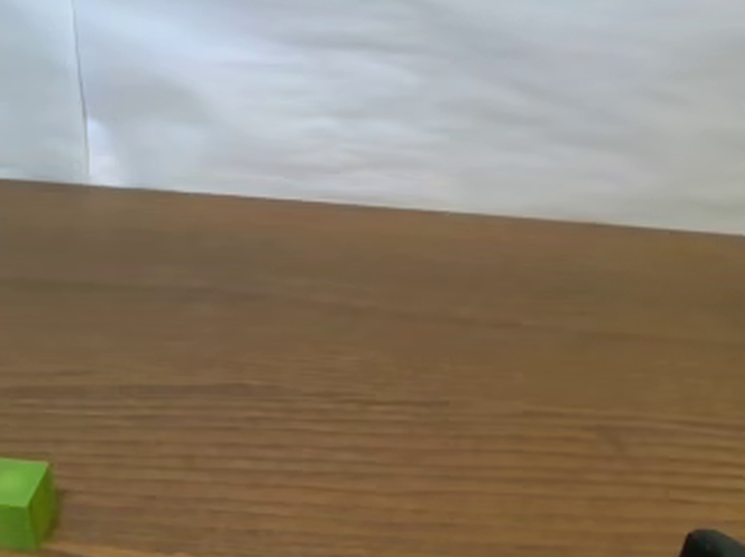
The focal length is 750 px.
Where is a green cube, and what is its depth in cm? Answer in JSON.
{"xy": [10, 498], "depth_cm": 30.2}
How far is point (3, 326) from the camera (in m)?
0.460
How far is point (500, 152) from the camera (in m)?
0.602
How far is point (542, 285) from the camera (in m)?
0.530
